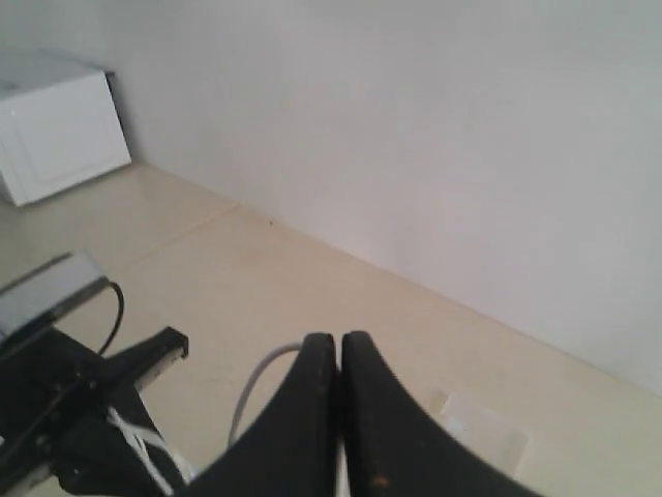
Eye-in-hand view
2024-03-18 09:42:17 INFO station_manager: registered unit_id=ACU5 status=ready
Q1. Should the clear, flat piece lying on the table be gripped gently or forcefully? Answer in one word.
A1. Gently

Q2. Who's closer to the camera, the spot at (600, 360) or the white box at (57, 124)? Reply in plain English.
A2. The spot at (600, 360) is closest.

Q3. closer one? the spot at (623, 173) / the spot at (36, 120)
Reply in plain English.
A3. Should be the spot at (623, 173).

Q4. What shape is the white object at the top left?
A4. It is boxy, with flat sides and straight edges.

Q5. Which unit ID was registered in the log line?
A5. The unit ID is ACU5

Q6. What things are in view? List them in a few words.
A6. Black gripper, cable, white box, clear flat piece, table, wall

